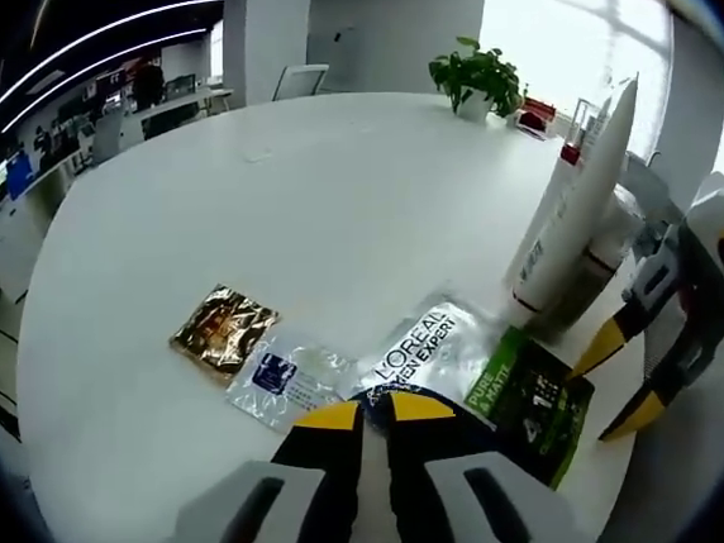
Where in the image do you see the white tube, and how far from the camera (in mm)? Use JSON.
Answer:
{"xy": [576, 203], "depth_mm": 100}

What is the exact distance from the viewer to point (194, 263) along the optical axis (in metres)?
0.205

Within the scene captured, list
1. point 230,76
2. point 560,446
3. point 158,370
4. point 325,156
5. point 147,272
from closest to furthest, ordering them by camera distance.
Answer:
point 560,446
point 158,370
point 147,272
point 325,156
point 230,76

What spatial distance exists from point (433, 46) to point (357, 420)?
2.849m

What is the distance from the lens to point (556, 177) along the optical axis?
0.455 feet

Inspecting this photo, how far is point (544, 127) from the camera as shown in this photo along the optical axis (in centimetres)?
105.1

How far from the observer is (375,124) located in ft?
1.860

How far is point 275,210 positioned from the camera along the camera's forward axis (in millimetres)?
267

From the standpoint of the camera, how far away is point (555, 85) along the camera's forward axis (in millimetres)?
1351

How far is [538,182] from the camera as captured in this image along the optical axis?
41.5 centimetres

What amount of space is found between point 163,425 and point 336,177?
32.0 cm

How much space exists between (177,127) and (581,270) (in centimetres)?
339.2

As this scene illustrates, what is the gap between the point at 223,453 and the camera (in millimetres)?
105

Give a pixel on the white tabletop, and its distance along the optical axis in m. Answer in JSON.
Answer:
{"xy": [324, 210], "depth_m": 0.270}

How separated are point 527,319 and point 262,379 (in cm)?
17.7

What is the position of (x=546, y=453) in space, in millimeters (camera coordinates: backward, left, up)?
(-105, -111, -111)

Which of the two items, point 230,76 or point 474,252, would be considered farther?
point 230,76

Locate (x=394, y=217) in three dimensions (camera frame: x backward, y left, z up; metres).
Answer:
(-0.269, -0.033, 0.056)

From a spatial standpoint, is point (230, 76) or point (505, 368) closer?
point (505, 368)
